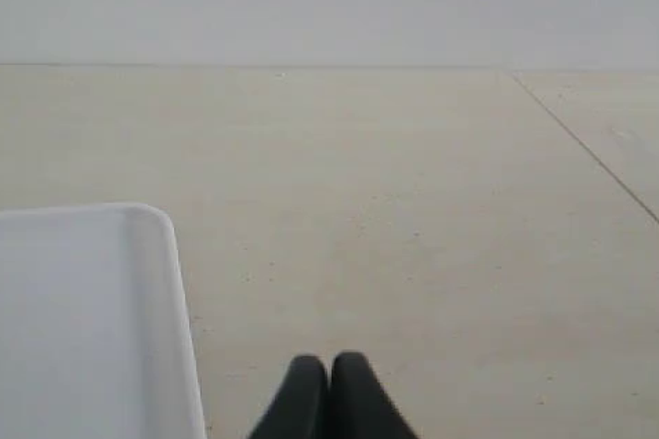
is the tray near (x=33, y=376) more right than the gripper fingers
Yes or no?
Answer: no
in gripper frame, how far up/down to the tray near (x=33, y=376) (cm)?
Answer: down: 11.7
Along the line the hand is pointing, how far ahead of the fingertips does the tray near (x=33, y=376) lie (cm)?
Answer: 19.0
